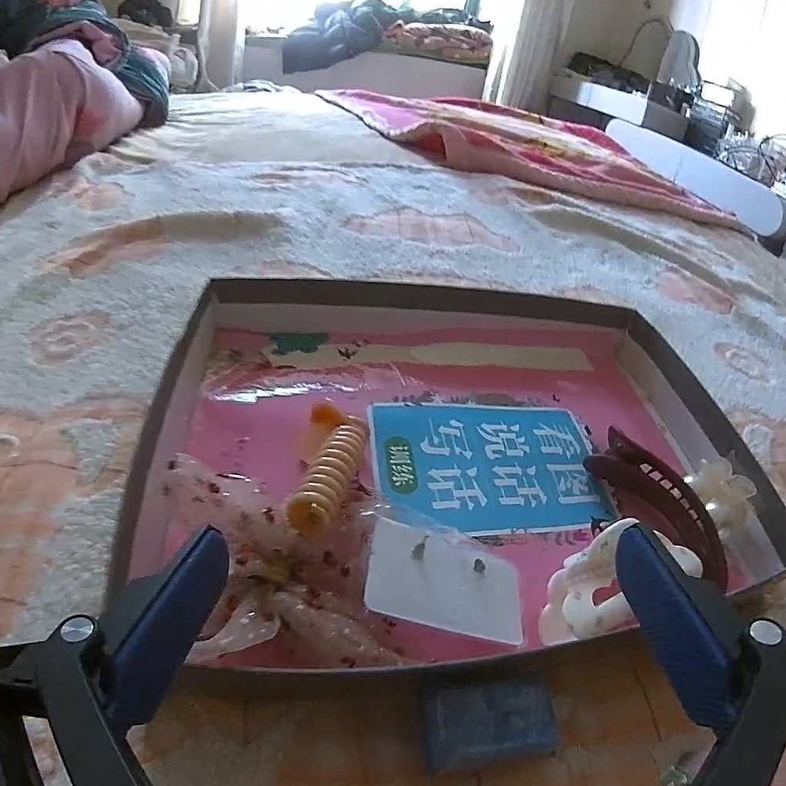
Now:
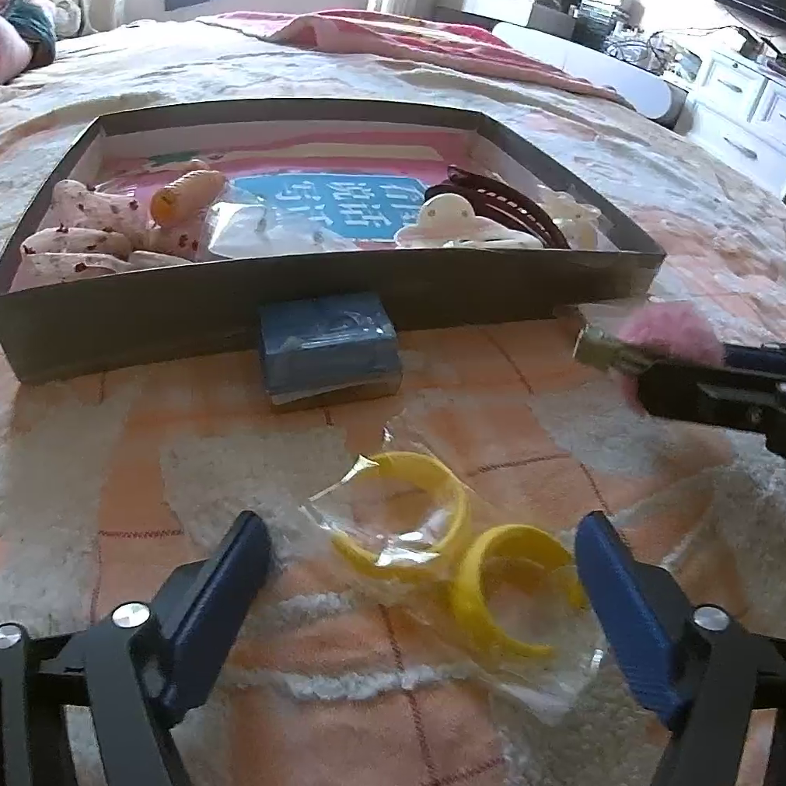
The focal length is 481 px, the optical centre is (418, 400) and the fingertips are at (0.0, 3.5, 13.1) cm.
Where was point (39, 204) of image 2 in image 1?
[151, 440]
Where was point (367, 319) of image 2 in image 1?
[531, 722]
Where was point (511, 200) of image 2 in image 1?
[674, 487]
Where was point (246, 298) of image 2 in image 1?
[413, 682]
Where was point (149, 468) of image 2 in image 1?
out of view
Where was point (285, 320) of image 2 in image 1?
[452, 714]
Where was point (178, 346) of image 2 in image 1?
[329, 691]
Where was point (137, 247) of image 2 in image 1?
[280, 573]
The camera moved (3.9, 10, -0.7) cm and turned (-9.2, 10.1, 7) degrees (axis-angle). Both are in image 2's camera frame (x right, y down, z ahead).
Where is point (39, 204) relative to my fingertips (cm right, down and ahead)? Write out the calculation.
Match in image 1: (151, 440)
Lens distortion: too large to triangulate
Depth by eye ≈ 15.5 cm
Right of the camera ≈ -17.5 cm
Down from the camera ≈ -9.0 cm
From the fingertips = (right, down, depth) - fingertips = (-17.5, -9.0, 15.5) - (0.0, 3.5, 13.1) = (-17.5, -12.5, 2.4) cm
Would the fingertips close on that exact spot? no
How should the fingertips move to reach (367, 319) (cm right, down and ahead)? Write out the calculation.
Match in image 1: (531, 722)
Lens distortion: too large to triangulate
Depth by eye ≈ 15.0 cm
Right of the camera = (x - centre x) × depth / focal length = (367 - 418) × 15.0 / 481 = -1.6 cm
Down from the camera = (y - centre y) × depth / focal length = (319 - 400) × 15.0 / 481 = -2.5 cm
From the fingertips = (right, down, depth) - fingertips = (-1.6, -2.5, 15.0) - (0.0, 3.5, 13.1) = (-1.6, -6.0, 1.9) cm
Would the fingertips close on that exact spot? no
